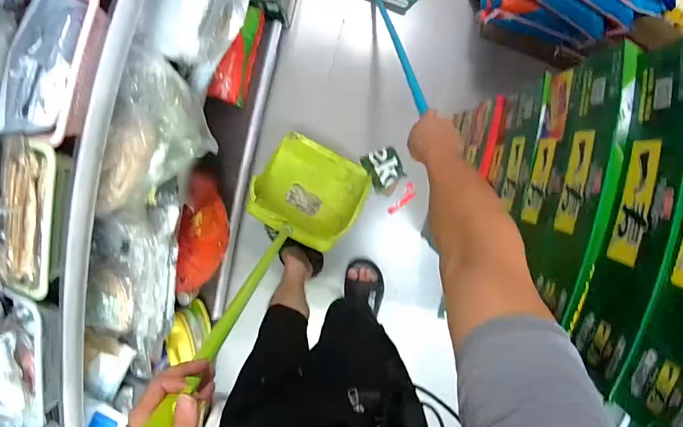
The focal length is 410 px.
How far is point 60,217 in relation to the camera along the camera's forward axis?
0.41 meters

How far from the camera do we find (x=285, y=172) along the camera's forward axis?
1.10 metres

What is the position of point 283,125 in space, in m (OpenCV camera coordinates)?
(-0.175, -0.272, 1.227)

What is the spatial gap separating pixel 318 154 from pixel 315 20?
47.4 cm

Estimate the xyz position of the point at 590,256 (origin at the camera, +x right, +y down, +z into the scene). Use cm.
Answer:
(30.4, 4.9, 42.6)

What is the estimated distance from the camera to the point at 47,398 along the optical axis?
1.307 feet

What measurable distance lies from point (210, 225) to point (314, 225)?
290 mm

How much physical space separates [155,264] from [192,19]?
17.72 inches

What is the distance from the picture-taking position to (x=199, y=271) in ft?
3.22

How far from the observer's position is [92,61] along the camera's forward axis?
397 mm

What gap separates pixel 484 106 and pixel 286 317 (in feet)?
2.30

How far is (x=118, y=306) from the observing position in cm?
62.9

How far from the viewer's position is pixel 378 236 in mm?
1288

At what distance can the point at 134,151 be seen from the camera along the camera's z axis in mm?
557

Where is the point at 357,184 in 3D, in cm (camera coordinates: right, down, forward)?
(4.4, -8.1, 113.2)

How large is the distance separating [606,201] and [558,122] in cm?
22.3

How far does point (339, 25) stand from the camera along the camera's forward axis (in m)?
1.20
